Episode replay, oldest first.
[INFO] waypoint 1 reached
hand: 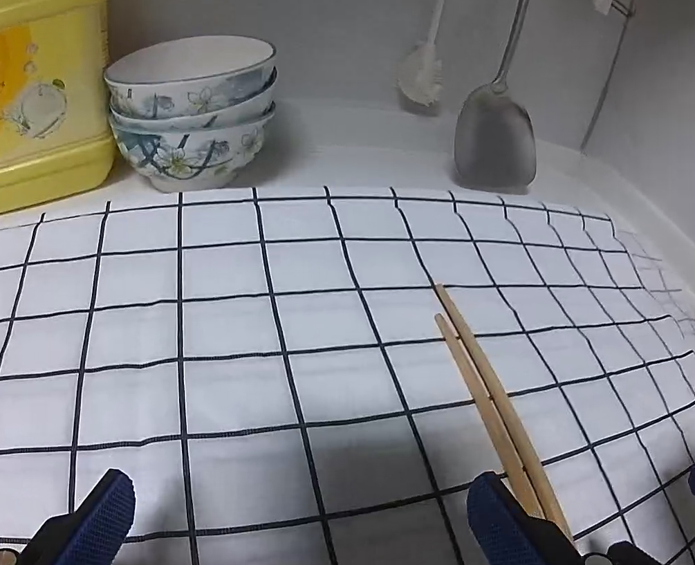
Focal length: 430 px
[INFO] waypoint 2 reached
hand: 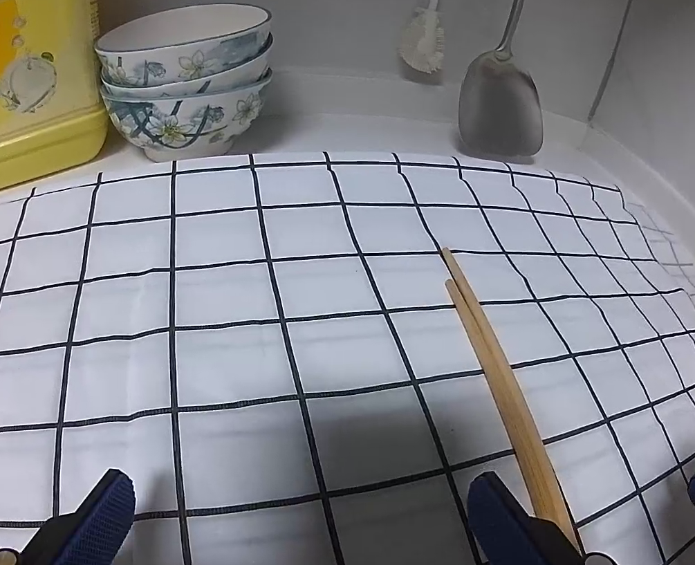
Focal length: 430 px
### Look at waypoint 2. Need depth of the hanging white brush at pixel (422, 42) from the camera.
It's roughly 34 centimeters from the lens.

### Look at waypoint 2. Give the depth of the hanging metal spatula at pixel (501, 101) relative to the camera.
Somewhere near 32 centimeters.

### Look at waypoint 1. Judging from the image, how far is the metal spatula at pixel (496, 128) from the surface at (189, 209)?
It's about 26 centimeters.

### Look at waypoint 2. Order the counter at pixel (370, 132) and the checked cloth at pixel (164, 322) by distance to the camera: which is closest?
The checked cloth, it seems.

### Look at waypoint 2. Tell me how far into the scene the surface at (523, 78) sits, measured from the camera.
I'd estimate 32 centimeters.

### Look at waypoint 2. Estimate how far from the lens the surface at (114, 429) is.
13 centimeters or so.

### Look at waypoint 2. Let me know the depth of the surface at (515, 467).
Roughly 14 centimeters from the viewpoint.

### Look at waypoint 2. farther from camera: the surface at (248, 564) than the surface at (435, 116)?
no

